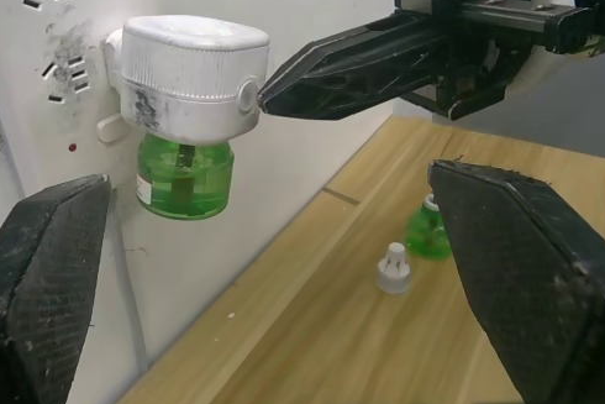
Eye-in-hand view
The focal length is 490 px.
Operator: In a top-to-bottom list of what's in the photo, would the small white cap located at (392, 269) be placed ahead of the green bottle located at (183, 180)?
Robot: no
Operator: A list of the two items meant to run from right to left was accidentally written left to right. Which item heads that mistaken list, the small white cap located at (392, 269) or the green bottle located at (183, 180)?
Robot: the green bottle
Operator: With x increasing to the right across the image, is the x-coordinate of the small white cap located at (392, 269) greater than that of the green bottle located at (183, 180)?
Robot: yes
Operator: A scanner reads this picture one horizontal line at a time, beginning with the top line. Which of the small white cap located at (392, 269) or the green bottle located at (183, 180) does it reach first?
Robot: the green bottle
